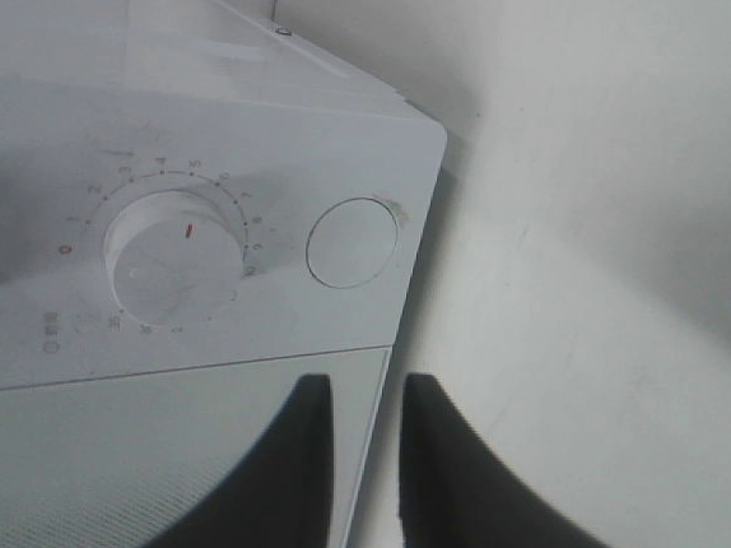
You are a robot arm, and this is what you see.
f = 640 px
Prompt: Where along the depth axis is pixel (18, 135), counting from the camera (centimetres)?
Response: About 16 cm from the camera.

Prompt: Work out how far pixel (611, 427) is from the camera's viewpoint. Report lengths in centimetres.
Response: Maybe 18 cm.

Prompt: How far back from the lens is pixel (140, 274) (centimetres)?
Response: It's about 18 cm away.

Prompt: how far is pixel (611, 427) from pixel (622, 353) in real life
Report lengths in centimetres.
Response: My estimate is 2 cm.

Prompt: For this image, determine the depth of pixel (648, 55). Report lengths in centimetres.
Response: About 17 cm.

